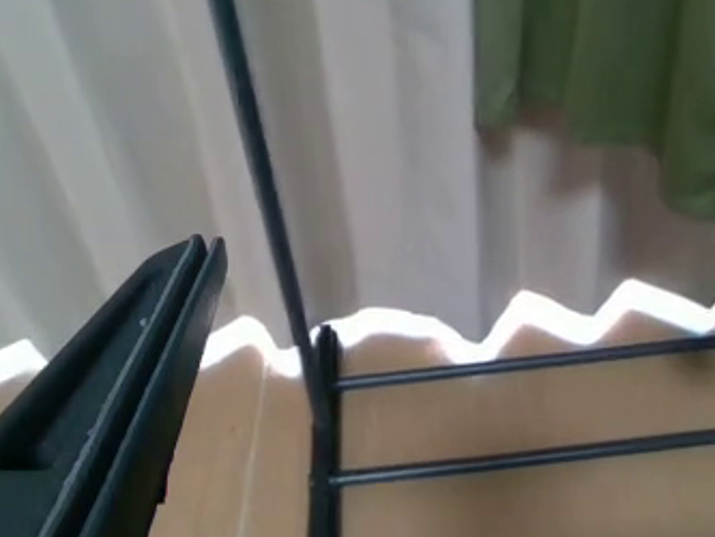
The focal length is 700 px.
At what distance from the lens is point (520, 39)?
2.411 feet

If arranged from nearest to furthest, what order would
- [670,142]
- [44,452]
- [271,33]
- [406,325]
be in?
[44,452] < [670,142] < [271,33] < [406,325]

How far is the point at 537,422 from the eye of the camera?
3.018 ft

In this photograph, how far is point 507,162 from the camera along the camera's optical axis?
85.6cm

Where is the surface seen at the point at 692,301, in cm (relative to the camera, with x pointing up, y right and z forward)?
(-4.7, 48.8, 100.1)

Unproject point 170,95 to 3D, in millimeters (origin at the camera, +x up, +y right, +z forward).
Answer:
(210, -226, 875)

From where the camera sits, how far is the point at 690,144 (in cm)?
59.5

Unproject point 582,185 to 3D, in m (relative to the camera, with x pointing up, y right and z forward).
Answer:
(0.106, 0.281, 0.875)

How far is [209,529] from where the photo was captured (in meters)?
0.881

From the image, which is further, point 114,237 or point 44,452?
point 114,237

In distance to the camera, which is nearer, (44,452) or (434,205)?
(44,452)

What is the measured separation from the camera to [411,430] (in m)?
0.945

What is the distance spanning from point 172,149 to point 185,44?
5.33 inches

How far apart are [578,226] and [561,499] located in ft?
1.143

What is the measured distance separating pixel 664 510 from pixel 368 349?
47.0cm

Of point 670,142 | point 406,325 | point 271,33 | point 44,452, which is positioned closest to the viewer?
point 44,452

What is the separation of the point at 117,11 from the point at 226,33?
0.826 feet

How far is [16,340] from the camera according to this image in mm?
1100

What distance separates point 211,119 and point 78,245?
0.982 feet

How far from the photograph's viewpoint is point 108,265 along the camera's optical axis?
1.035 meters

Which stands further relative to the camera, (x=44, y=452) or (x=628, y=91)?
(x=628, y=91)

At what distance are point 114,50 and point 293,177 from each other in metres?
0.247

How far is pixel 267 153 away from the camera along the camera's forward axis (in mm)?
685
